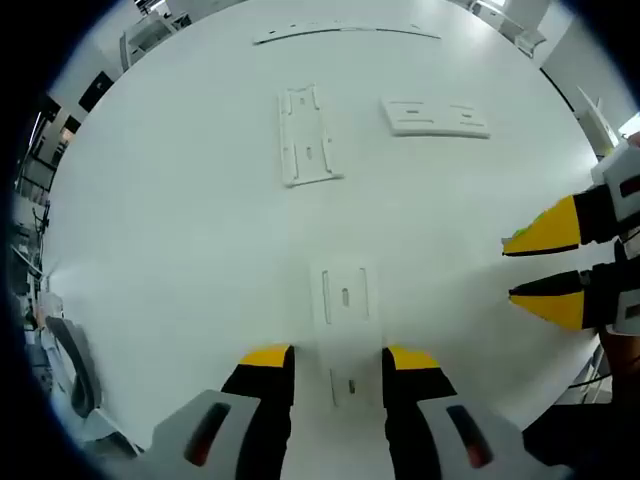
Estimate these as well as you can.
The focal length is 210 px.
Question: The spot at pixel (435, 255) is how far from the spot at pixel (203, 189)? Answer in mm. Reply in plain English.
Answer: The spot at pixel (435, 255) lies at a distance from the spot at pixel (203, 189) of about 170 millimeters.

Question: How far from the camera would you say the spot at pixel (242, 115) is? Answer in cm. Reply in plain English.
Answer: In camera coordinates, the spot at pixel (242, 115) has a depth of 14.4 centimeters.

